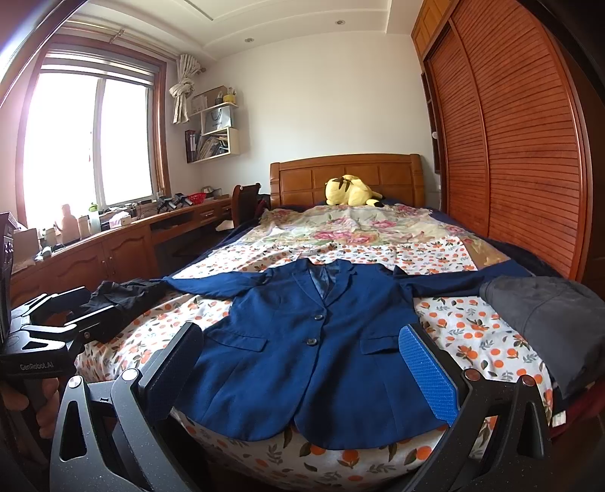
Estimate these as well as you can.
In terms of depth, which comes first from the camera: point column 177, row 323 or point column 191, row 126? -> Point column 177, row 323.
Point column 223, row 122 and point column 365, row 300: which one is nearer to the camera? -> Point column 365, row 300.
How far from the camera would you say point column 183, row 155 is? -> 2.02 metres.
How far is point column 439, row 262 from where the picture was taken? -> 0.73 metres.
